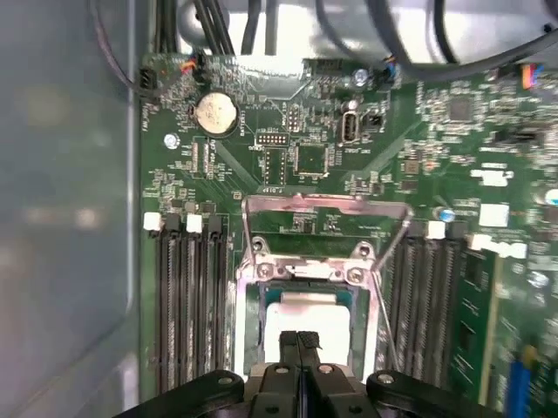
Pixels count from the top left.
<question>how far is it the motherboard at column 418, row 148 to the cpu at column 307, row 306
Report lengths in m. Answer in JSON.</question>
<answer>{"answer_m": 0.100}</answer>
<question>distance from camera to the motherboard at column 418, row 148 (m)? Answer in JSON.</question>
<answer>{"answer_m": 0.178}</answer>
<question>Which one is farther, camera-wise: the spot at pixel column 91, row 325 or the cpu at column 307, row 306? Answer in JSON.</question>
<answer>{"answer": "cpu at column 307, row 306"}</answer>
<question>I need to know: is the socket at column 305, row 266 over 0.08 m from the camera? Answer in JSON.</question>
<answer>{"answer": true}</answer>
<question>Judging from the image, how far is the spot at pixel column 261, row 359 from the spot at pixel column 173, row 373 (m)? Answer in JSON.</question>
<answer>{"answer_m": 0.051}</answer>
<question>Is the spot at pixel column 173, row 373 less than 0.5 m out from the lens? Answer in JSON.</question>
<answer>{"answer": true}</answer>
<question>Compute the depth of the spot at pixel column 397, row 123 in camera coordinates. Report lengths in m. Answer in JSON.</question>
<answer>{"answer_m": 0.177}</answer>
